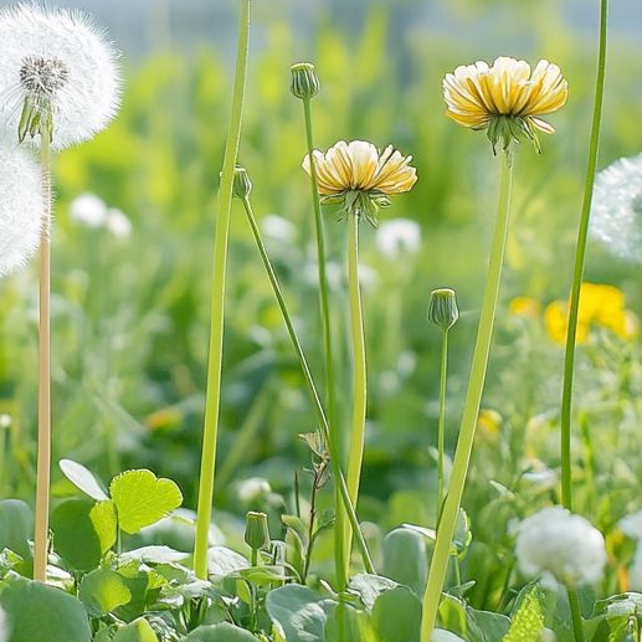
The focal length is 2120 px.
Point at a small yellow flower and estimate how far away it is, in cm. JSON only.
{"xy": [506, 98], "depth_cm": 52.7}
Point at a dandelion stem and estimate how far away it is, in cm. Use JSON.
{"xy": [217, 298], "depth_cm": 56.9}
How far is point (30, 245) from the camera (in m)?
0.60
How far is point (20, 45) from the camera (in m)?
0.59
